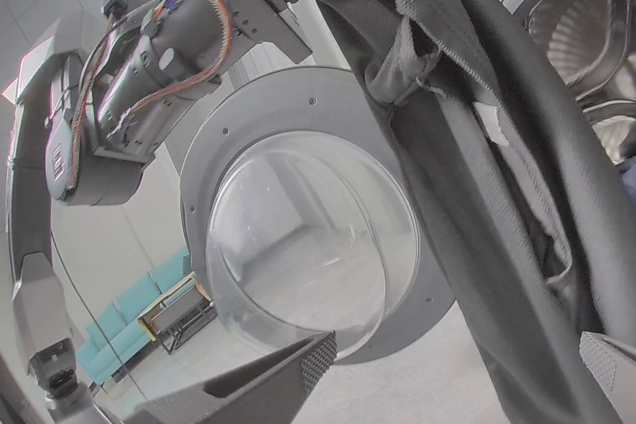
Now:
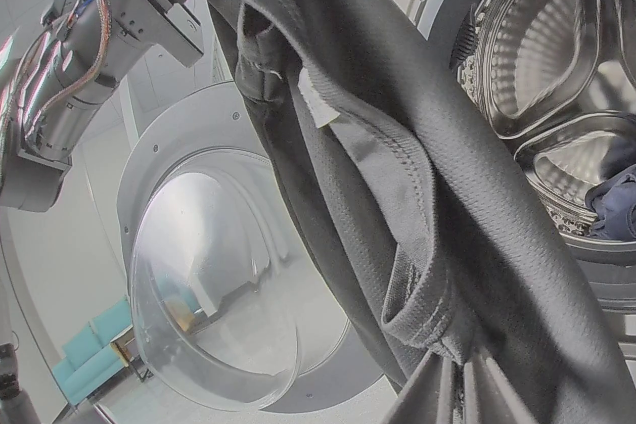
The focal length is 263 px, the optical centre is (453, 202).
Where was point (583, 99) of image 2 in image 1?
[610, 86]
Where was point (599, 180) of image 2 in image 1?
[620, 158]
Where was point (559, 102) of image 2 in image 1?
[587, 88]
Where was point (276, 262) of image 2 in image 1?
[351, 230]
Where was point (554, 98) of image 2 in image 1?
[583, 84]
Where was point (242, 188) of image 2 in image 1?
[320, 166]
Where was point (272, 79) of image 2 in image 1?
[413, 89]
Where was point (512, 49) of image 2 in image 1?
[545, 36]
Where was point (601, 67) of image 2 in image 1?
[628, 59]
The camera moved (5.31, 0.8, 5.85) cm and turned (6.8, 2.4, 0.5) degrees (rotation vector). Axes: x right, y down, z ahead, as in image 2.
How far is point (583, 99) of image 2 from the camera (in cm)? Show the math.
Same point in image 1: (610, 86)
Lens distortion: too large to triangulate
Depth ≈ 40.1 cm
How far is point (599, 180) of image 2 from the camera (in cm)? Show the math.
Same point in image 1: (620, 158)
Lens distortion: too large to triangulate
Depth ≈ 47.4 cm
